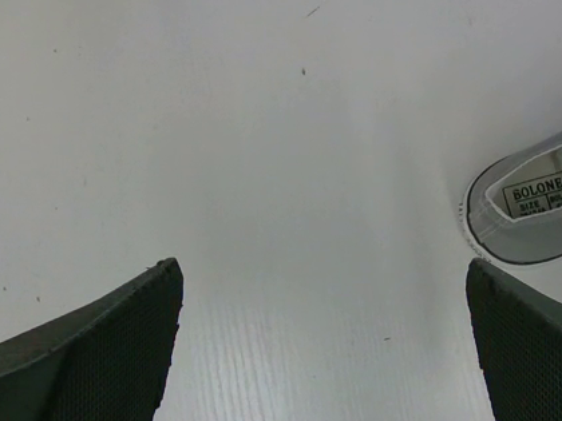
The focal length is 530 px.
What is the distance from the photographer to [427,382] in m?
0.31

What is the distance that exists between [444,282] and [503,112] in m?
0.12

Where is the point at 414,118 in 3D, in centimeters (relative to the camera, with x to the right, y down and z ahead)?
(8.9, -6.1, 33.9)

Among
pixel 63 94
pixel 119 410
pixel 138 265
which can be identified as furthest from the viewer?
pixel 63 94

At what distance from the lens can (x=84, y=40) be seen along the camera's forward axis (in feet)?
1.35

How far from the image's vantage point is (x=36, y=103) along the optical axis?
1.346 ft

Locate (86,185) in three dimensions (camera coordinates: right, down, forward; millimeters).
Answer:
(-139, -18, 387)

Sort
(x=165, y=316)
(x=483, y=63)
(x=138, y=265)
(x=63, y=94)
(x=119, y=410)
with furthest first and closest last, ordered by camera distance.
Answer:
(x=63, y=94) → (x=138, y=265) → (x=483, y=63) → (x=165, y=316) → (x=119, y=410)

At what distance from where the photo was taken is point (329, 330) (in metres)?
0.33

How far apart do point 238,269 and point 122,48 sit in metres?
0.19

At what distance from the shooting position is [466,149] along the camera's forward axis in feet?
1.07

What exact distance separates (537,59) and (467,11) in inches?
2.27

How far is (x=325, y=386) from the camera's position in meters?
0.32

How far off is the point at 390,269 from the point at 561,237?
0.10 m

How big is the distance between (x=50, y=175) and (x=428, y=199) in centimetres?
27.1

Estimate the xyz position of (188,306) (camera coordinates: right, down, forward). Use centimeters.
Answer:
(-6.0, 6.3, 35.3)

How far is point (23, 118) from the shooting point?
1.347 feet

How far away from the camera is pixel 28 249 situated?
0.39 metres

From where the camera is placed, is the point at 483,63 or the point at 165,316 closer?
the point at 165,316

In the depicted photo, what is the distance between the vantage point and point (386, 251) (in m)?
0.33

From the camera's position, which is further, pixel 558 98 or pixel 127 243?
pixel 127 243

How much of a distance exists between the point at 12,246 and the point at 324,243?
0.23m

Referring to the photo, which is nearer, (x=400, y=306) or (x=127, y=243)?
(x=400, y=306)
